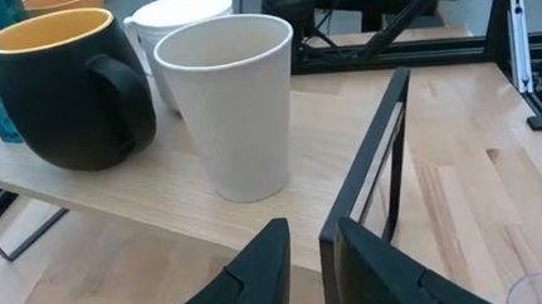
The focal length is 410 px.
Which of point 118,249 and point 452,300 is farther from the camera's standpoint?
point 118,249

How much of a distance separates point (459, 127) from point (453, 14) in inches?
17.41

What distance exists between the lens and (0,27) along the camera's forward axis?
0.34m

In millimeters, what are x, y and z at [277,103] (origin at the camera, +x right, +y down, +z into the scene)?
(4, -28, 241)

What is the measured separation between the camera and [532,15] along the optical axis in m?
2.80

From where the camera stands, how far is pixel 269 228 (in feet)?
0.32

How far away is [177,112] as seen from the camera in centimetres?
40.1

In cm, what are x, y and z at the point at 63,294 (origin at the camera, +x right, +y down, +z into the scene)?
(-21.9, 15.0, 42.2)

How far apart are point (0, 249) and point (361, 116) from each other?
424mm

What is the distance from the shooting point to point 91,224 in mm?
506

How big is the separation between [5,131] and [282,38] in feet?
0.97

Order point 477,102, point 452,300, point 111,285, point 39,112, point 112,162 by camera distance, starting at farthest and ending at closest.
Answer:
point 477,102 > point 111,285 > point 112,162 > point 39,112 > point 452,300

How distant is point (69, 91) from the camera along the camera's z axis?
0.898 feet

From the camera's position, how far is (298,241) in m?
0.25

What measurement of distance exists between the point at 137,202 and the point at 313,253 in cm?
13.7

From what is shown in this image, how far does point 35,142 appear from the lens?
30.0cm

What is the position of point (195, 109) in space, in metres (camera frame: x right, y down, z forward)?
(-0.043, -0.024, 0.233)

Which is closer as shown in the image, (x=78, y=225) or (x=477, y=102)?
(x=78, y=225)

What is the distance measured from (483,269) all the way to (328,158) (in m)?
0.21

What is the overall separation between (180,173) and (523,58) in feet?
2.00

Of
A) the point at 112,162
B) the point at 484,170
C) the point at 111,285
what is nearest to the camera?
the point at 112,162

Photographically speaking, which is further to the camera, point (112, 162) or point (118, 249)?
point (118, 249)

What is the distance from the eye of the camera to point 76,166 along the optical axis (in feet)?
1.05
